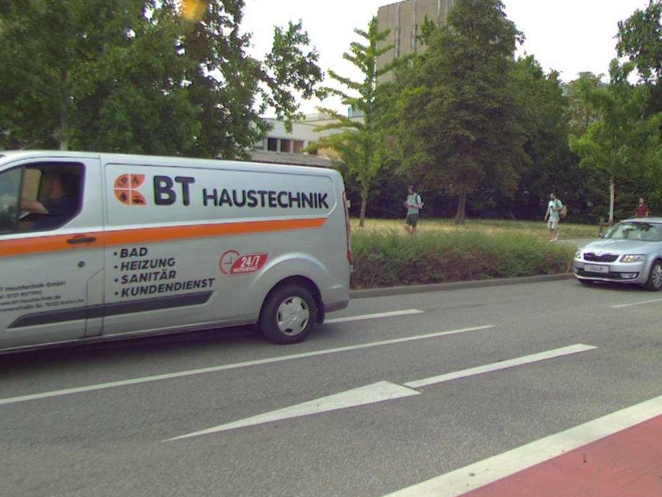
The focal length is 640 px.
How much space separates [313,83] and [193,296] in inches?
633

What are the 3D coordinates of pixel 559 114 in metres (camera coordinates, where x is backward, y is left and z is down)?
(-38.06, -14.15, -7.96)

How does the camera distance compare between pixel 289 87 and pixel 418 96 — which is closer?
pixel 289 87

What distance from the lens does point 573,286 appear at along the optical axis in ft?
41.1

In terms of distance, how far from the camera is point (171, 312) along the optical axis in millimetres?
6467

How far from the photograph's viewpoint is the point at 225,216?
6.68m

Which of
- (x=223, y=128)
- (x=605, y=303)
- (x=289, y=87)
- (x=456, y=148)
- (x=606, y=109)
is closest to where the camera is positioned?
(x=605, y=303)

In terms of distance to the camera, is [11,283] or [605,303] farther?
[605,303]

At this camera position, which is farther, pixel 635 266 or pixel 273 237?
pixel 635 266

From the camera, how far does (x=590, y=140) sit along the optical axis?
16.2 metres

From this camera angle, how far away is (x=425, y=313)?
9134mm

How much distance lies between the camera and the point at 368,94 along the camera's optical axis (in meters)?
24.7

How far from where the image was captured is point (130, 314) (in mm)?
6217

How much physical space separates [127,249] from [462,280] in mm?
7663

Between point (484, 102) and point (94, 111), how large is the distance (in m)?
17.9

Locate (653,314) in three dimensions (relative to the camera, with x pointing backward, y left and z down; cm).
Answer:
(-917, -481, 96)

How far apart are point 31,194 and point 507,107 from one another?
25.4m

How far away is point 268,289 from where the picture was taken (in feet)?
23.1

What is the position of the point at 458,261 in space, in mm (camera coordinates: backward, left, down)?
(-12749, -2588, 247)

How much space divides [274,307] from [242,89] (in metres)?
14.3

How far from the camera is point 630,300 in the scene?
34.7ft

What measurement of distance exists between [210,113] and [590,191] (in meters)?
29.6

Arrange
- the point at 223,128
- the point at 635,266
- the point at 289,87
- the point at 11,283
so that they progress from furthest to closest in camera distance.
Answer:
the point at 289,87, the point at 223,128, the point at 635,266, the point at 11,283
